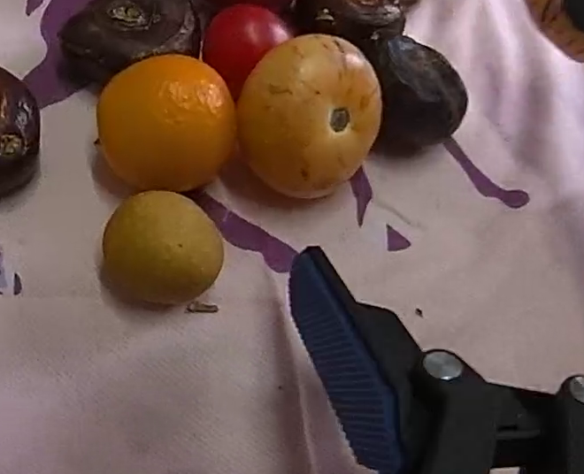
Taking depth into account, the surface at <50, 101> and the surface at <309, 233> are 89mm apart.
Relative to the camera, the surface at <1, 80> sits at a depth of 130mm.
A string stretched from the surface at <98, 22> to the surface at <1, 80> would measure 35mm.
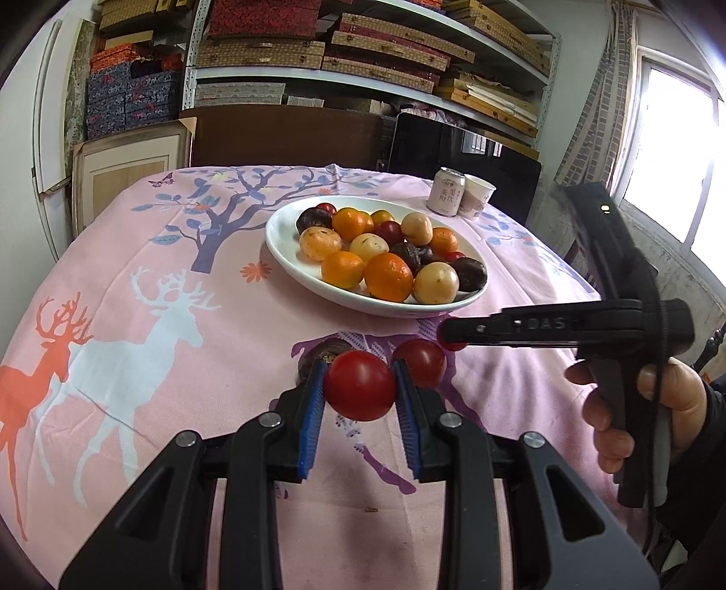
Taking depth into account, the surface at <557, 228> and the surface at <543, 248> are 1218mm apart.
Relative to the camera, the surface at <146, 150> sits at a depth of 773mm.
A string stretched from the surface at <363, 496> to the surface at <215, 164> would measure 1227mm.
